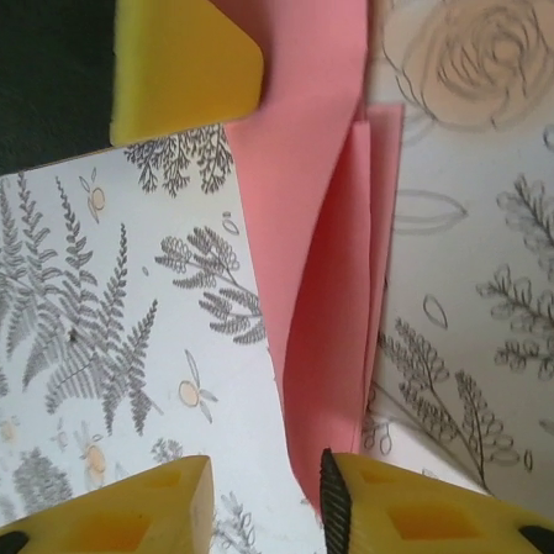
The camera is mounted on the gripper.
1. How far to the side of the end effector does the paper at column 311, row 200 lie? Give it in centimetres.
My estimate is 1.0 cm right.
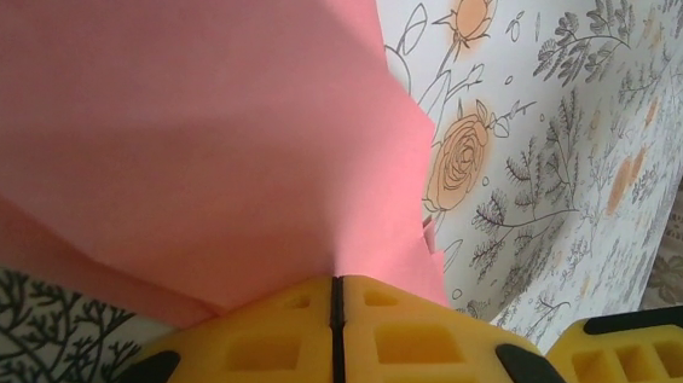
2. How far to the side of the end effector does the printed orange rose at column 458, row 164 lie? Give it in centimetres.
My estimate is 3.2 cm right.
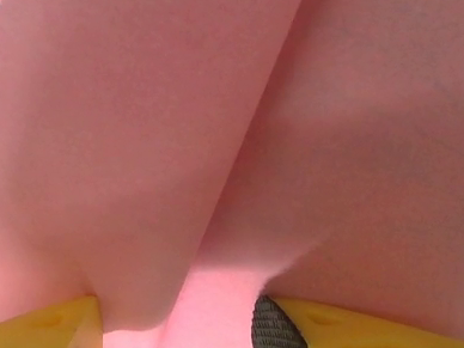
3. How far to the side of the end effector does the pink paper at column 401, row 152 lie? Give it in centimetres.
My estimate is 3.1 cm right.
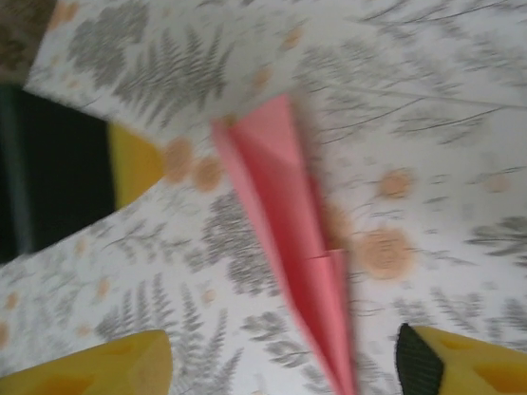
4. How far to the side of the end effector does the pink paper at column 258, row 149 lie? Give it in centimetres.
My estimate is 1.5 cm left.
